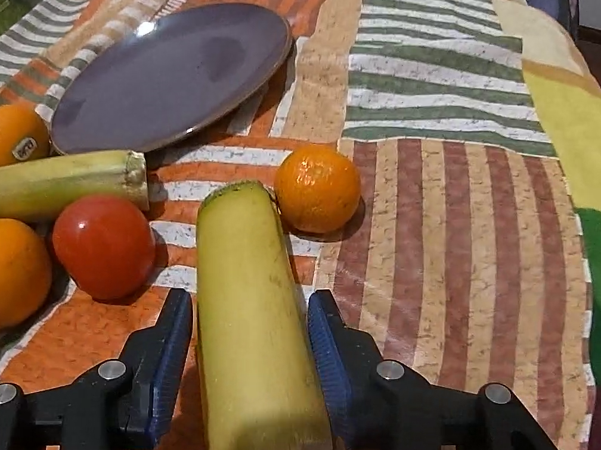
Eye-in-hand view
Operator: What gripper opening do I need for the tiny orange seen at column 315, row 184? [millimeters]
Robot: Around 35 millimeters.
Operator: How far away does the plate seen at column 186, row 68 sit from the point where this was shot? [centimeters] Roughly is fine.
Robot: Around 26 centimeters.
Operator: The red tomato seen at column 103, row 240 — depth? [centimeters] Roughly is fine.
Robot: Around 14 centimeters.
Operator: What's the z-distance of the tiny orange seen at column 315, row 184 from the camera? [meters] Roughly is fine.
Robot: Around 0.14 meters.
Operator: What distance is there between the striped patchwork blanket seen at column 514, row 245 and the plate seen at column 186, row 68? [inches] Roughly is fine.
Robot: Around 10 inches.
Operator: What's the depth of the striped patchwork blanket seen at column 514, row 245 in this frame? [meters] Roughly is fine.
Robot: Around 0.13 meters.
